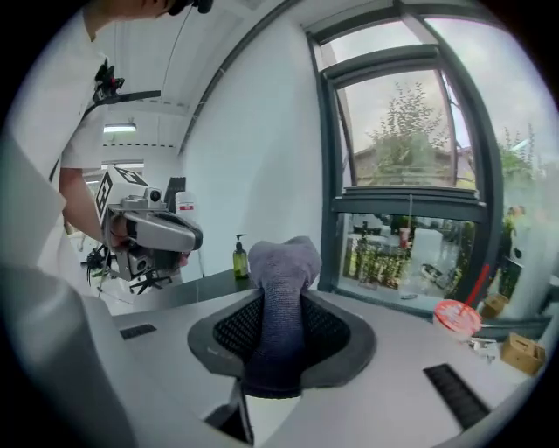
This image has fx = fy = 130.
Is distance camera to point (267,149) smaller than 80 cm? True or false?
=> True
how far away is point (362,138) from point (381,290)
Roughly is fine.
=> 88 cm
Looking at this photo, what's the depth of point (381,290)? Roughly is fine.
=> 64 cm
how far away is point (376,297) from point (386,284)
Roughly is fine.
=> 11 cm
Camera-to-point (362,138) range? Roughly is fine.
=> 57 cm
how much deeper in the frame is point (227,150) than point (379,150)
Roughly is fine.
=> 39 cm
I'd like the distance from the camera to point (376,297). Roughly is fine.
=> 66 cm
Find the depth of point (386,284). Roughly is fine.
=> 62 cm
